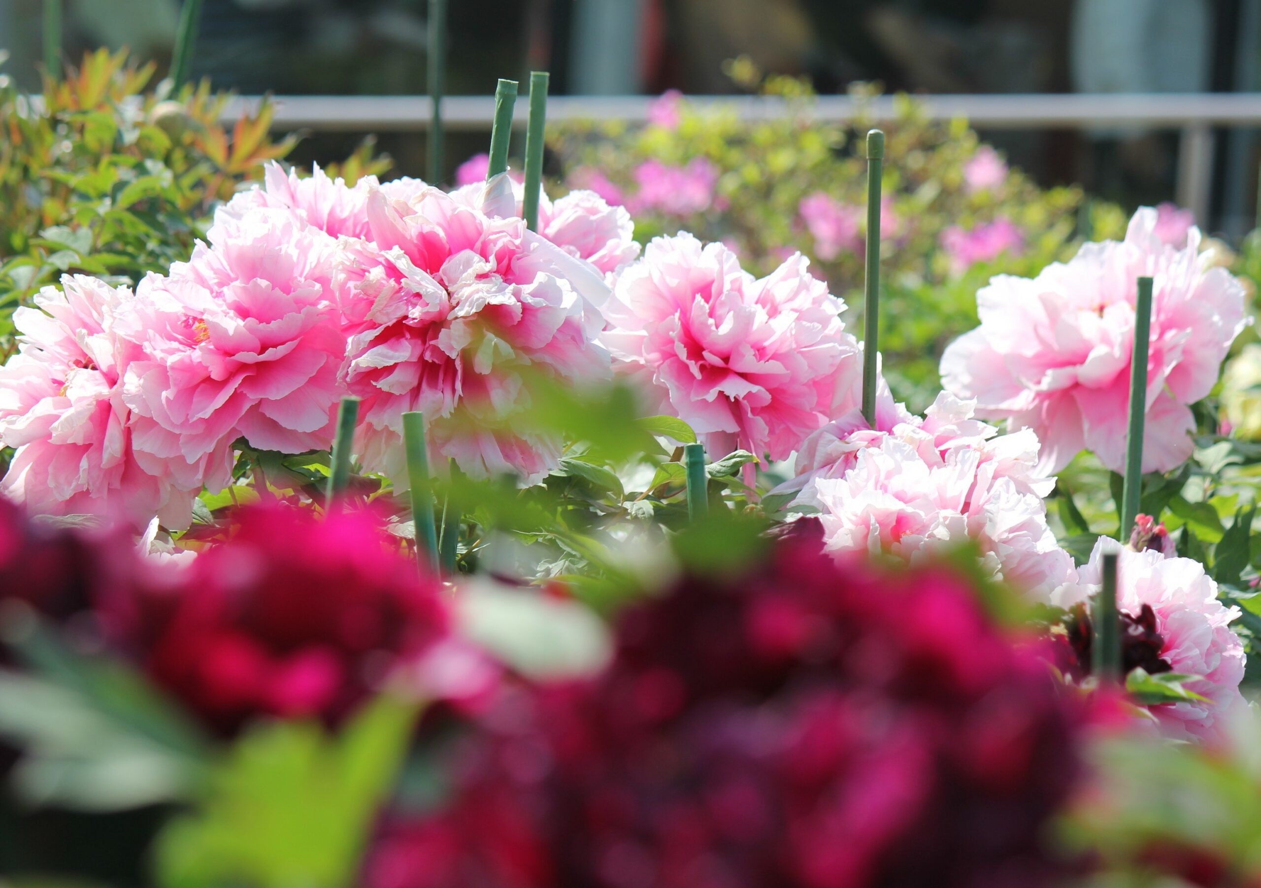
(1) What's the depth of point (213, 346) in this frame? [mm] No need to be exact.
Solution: 1458 millimetres
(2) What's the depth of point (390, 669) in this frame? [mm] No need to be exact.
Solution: 880 millimetres
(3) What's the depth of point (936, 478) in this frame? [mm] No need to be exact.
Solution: 1439 millimetres
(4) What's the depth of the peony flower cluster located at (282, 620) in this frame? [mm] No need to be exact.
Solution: 879 millimetres
